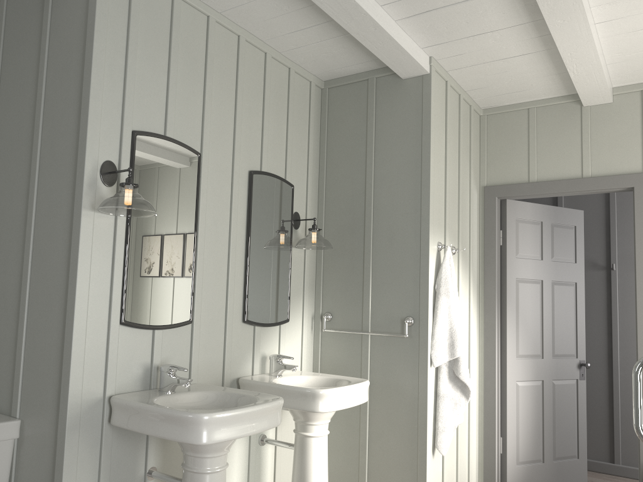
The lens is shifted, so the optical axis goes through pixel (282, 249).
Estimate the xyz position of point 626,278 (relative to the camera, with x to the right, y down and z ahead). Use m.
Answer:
(2.86, 0.24, 4.61)

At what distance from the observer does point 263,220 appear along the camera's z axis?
3.13m

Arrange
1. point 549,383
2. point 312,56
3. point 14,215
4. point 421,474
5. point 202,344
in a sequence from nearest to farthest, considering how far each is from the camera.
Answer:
point 14,215 → point 202,344 → point 421,474 → point 312,56 → point 549,383

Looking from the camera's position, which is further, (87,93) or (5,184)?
(5,184)

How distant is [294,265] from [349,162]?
0.76 metres

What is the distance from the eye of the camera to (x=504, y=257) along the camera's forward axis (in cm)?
397

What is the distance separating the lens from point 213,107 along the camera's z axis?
2840mm

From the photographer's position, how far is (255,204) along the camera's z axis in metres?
3.08

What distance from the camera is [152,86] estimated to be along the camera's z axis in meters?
2.51

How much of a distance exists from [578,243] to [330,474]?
8.54 ft

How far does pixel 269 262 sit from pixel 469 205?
5.19ft

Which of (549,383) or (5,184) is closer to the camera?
(5,184)

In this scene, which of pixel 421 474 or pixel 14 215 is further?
pixel 421 474

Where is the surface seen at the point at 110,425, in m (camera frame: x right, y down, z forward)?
(-0.70, 0.72, 2.26)

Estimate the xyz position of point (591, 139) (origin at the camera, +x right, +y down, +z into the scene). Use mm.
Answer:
(2048, -731, 3683)

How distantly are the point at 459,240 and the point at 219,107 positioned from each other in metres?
1.80

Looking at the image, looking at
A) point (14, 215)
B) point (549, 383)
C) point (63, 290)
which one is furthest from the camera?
point (549, 383)

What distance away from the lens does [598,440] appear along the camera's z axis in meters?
4.61

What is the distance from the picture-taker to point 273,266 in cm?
320

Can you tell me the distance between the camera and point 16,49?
262 centimetres

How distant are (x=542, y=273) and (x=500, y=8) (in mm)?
2109

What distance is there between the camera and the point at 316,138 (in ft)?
12.0

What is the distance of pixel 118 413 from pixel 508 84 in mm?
3107
